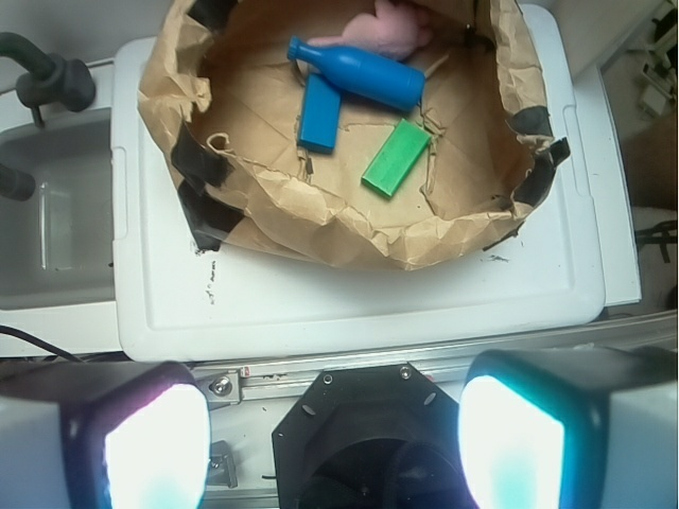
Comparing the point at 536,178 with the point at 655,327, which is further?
the point at 655,327

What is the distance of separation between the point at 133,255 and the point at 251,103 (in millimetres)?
165

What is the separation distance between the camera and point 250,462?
11.08 inches

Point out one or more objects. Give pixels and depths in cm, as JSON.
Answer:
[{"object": "green block", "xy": [398, 158], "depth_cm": 28.7}, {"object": "white lid", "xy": [350, 292], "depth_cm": 28.3}, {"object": "paper bowl", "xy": [319, 217], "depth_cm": 18.3}]

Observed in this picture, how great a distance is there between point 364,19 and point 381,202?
14.9 cm

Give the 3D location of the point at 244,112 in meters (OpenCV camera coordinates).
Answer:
(-0.068, -0.128, 0.301)

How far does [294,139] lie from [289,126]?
1.2 centimetres

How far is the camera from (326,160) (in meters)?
0.299

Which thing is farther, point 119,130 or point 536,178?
point 119,130

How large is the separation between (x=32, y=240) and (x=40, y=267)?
3.0 centimetres

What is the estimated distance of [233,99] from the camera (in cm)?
30.1

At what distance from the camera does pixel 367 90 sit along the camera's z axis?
28.1 cm

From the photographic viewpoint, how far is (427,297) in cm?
28.2

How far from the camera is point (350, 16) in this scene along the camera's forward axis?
11.10 inches

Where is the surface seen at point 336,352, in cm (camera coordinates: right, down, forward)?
(1.1, 7.5, 28.3)

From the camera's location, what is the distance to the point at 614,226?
287 millimetres

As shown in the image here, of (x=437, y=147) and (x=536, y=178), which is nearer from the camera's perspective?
(x=536, y=178)

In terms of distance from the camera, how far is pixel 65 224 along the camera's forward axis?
32.8cm
